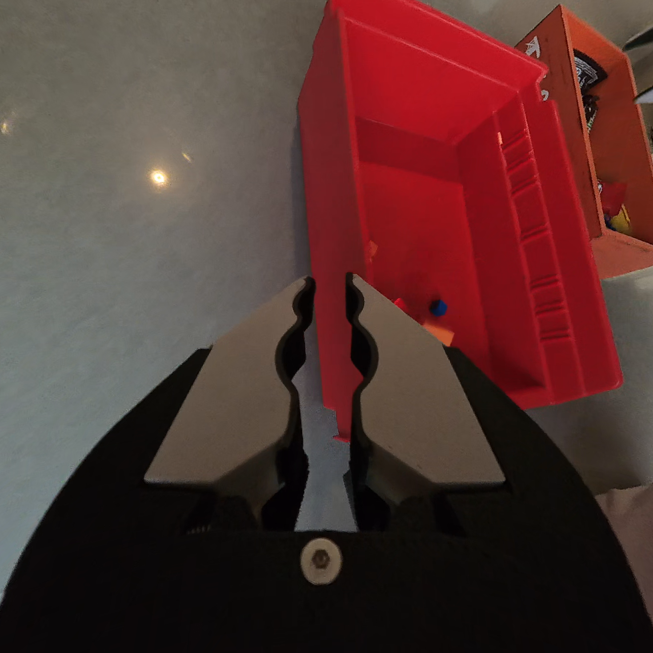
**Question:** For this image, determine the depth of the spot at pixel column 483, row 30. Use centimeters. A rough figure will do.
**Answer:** around 46 centimeters

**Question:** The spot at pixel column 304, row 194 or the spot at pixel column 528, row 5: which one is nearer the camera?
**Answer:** the spot at pixel column 304, row 194

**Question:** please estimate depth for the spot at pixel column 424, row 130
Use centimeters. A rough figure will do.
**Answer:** around 36 centimeters

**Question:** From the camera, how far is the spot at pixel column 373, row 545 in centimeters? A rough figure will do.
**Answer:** around 5 centimeters

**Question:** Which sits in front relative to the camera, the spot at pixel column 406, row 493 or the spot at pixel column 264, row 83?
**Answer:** the spot at pixel column 406, row 493

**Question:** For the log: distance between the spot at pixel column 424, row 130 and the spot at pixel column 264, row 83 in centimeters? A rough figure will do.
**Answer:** around 17 centimeters

